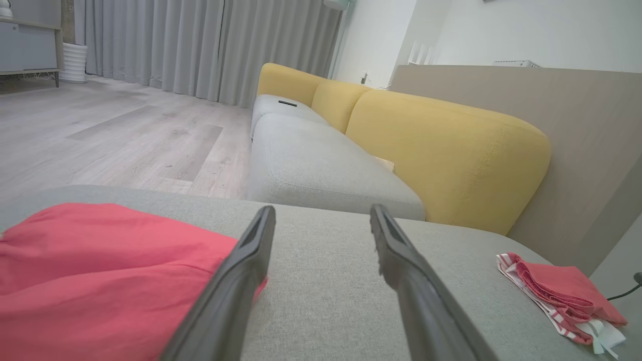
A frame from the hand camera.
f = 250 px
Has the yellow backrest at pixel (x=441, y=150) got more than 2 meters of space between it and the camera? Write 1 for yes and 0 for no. 0
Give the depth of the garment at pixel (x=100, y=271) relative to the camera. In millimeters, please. 182 millimeters.
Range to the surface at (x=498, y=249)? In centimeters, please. 54.5 centimeters.
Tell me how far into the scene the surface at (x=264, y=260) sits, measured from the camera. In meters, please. 0.084 meters.
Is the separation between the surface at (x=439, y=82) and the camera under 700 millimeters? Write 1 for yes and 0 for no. 0
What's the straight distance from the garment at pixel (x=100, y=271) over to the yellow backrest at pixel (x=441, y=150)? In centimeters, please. 93.7 centimeters.
